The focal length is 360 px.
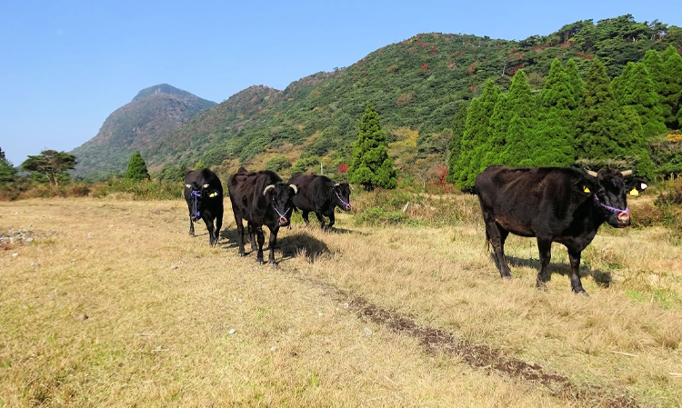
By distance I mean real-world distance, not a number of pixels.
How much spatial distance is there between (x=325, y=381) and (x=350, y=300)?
8.01 ft

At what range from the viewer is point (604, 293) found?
5.98 meters

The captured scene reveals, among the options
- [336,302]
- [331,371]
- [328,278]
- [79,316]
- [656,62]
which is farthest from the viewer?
[656,62]

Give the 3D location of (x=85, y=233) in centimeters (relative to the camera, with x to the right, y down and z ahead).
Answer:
(-713, 81, 997)

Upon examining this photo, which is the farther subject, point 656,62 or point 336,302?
point 656,62

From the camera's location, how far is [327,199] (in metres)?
12.0

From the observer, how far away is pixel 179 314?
4938 millimetres

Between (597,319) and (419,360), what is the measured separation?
2.68 meters

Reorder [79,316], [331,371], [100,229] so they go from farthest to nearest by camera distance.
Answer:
[100,229] → [79,316] → [331,371]

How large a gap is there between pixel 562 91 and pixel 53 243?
84.4ft

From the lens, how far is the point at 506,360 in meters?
4.08

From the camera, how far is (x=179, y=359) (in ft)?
12.6

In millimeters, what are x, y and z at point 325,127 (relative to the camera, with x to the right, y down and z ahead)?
(-3143, -15086, 70438)

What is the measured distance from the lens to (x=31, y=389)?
310cm

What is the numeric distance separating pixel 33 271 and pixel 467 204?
46.1ft

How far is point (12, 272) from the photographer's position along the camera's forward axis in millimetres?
6156

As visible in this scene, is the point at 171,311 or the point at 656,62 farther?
the point at 656,62

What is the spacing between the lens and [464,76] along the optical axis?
67438mm

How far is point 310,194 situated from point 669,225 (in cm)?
1152

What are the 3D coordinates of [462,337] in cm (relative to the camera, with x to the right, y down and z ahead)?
(157, 173, 462)

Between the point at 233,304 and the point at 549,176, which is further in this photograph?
the point at 549,176

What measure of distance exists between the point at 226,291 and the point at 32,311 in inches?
99.3

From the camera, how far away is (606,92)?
68.4 ft
